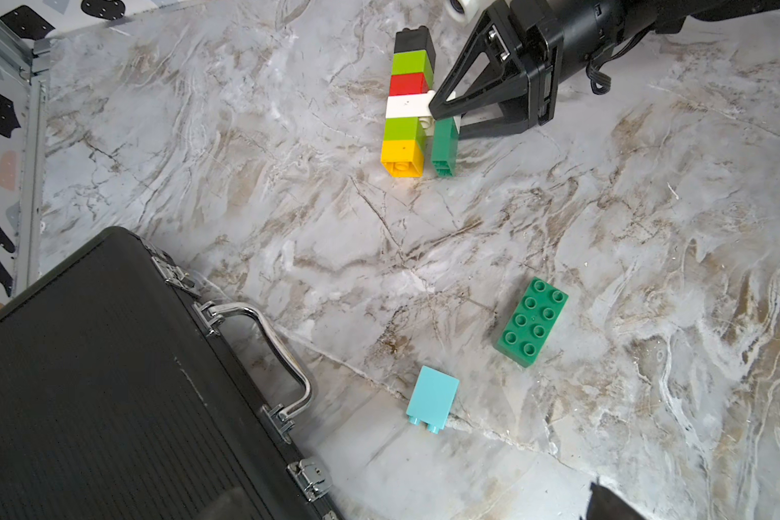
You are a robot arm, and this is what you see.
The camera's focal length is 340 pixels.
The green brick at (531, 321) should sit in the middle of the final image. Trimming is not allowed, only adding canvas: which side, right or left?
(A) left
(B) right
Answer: (B)
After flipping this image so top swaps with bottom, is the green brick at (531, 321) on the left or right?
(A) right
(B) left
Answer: (A)
